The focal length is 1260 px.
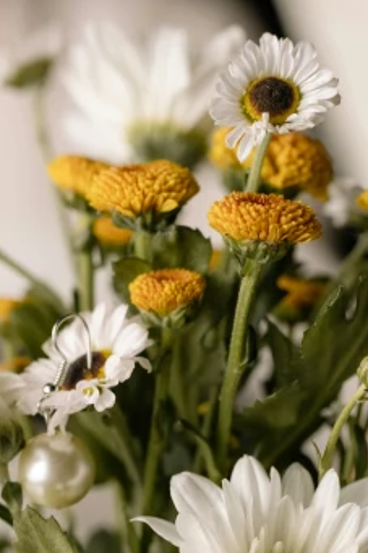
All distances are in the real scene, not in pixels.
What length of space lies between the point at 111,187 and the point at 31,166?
1.16 meters

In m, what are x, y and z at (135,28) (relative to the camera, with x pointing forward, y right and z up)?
(1.50, -0.06, 0.29)

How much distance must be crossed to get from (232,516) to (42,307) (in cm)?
11

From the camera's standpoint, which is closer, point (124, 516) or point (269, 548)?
point (269, 548)

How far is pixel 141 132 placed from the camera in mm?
394

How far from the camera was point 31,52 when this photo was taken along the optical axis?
0.43 m

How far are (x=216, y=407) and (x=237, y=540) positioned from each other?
6cm

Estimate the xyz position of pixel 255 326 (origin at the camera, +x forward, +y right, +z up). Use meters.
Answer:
(0.34, 0.02, -0.01)

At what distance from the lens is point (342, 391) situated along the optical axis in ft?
1.21

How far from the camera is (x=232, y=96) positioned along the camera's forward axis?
0.97 ft

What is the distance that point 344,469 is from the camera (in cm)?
33

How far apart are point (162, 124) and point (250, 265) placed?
0.37 feet

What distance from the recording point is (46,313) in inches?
14.2

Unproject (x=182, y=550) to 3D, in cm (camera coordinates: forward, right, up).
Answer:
(28, 0, -6)

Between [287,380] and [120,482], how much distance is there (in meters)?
0.06

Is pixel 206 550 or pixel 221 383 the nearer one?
pixel 206 550

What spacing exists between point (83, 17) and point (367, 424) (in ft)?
4.07

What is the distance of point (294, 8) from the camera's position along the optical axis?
140cm

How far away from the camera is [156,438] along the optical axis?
0.33m

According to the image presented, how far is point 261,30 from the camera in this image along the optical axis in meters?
1.43
